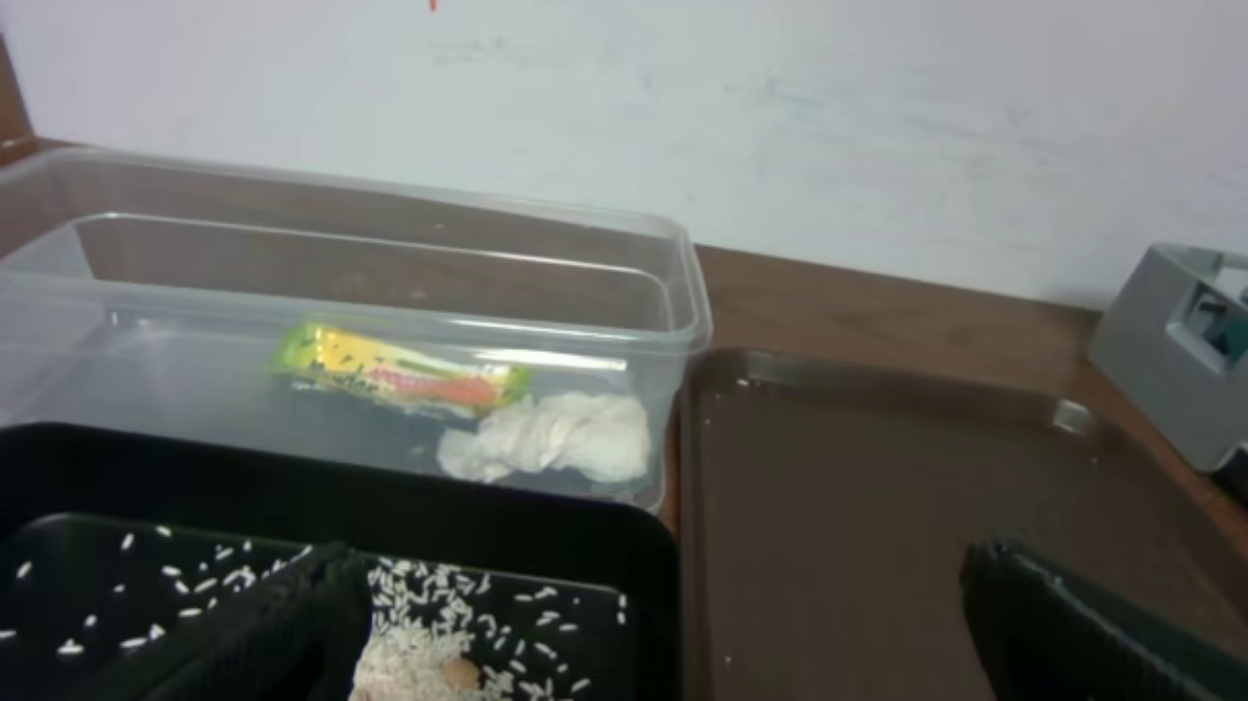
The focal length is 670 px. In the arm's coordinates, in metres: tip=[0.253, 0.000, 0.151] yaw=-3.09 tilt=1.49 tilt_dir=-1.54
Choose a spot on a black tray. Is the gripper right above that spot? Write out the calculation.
Black tray: at (97, 484)
Where the gripper would land: below the picture
Error right in the picture ≈ -0.203 m
Error up in the picture ≈ 0.134 m
Picture right, in the arm's axes = (cos(yaw), sin(yaw)) = (cos(-3.09), sin(-3.09)) = (-0.999, -0.052)
Picture up, in the arm's axes = (-sin(yaw), cos(yaw)) = (0.052, -0.999)
Move = error right · picture right + error up · picture up = -0.203 · (-0.999, -0.052) + 0.134 · (0.052, -0.999) = (0.210, -0.123) m
New position = tip + move = (0.253, 0.000) + (0.210, -0.123) = (0.463, -0.123) m
Length of the move = √(0.210² + (-0.123)²) = 0.243 m
Lined up (within 0.02 m)? 0.243 ≥ 0.02, so no
